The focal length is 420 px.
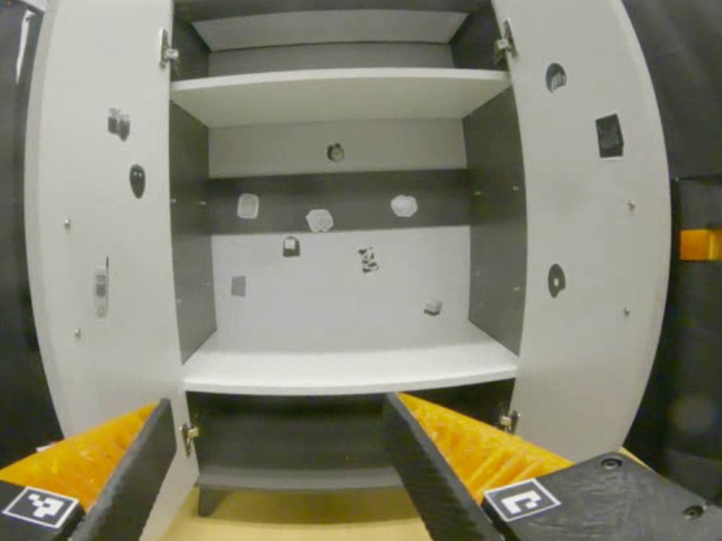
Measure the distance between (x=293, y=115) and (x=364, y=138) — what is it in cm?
14.3

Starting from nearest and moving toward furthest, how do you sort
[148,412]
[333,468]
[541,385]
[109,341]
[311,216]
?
1. [148,412]
2. [109,341]
3. [541,385]
4. [333,468]
5. [311,216]

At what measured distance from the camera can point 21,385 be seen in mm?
815

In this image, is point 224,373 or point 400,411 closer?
point 400,411

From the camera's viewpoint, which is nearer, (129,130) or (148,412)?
(148,412)

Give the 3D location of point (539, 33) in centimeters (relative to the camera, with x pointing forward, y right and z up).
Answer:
(37.9, 22.5, 29.5)

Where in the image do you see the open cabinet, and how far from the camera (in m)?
(334, 369), 0.553 m

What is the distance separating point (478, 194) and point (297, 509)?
69.4 centimetres

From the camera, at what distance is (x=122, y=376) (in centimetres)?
32.6

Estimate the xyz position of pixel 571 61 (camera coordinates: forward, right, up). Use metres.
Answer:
(0.340, 0.232, 0.228)

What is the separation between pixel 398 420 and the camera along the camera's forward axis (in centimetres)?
14.2

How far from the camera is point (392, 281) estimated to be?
758mm

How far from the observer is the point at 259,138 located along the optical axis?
69.0 centimetres

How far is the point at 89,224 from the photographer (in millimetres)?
277

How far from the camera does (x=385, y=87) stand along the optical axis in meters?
0.526

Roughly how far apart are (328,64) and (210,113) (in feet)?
0.823

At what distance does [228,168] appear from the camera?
0.692 metres

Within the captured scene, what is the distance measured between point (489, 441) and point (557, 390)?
0.370 m
